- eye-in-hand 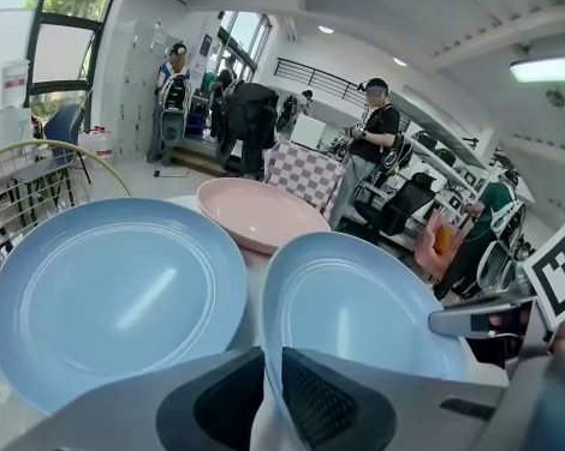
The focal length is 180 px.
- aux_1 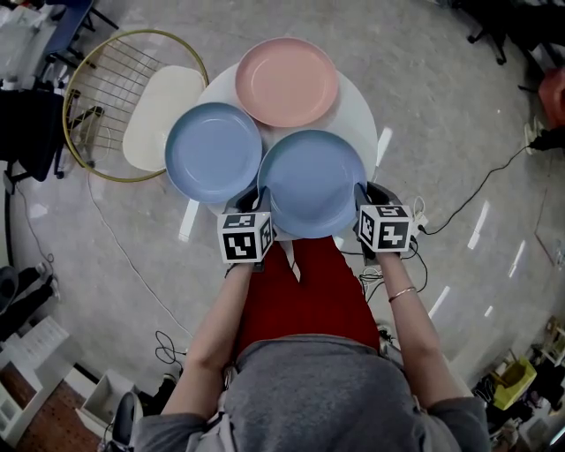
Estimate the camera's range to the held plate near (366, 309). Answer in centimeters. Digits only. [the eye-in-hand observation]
17.5
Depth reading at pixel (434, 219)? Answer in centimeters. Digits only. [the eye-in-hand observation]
204.5
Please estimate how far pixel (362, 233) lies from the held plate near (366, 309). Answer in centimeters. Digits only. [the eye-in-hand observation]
205.9
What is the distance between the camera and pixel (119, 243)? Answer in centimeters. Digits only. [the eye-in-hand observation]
16.8
